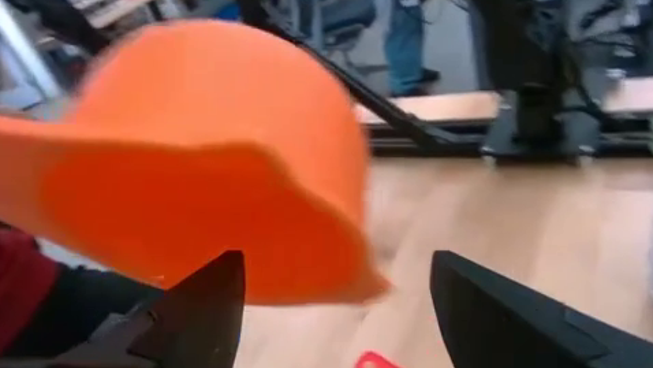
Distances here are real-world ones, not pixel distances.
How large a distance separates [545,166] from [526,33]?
0.180m

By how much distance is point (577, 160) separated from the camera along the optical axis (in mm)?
567

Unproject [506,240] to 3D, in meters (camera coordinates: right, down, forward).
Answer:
(0.196, 0.062, 0.496)

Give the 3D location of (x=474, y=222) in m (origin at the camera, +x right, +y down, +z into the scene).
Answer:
(0.175, 0.046, 0.537)

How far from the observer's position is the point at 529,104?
22.29 inches

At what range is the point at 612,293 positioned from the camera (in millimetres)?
403

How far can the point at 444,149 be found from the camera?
665mm

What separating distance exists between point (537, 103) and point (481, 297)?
0.540 m

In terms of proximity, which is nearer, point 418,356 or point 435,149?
point 418,356

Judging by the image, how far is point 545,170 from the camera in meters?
0.575

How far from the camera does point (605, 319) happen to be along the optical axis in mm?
386

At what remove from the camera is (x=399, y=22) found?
266.1 centimetres

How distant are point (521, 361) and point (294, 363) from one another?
0.406 metres

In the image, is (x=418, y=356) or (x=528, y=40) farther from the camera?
(x=528, y=40)

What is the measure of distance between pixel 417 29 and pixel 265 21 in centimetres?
219.2

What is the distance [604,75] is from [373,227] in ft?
1.323

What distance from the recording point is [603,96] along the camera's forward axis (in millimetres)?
657

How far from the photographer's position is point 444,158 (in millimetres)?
671

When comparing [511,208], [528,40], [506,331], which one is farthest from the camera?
[511,208]

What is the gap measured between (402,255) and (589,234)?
0.192 m

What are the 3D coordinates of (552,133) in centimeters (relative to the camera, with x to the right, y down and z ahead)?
(28.5, -6.3, 58.4)

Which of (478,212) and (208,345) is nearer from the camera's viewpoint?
(208,345)

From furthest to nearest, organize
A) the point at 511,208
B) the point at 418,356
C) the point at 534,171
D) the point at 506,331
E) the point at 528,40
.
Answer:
the point at 534,171
the point at 511,208
the point at 528,40
the point at 418,356
the point at 506,331
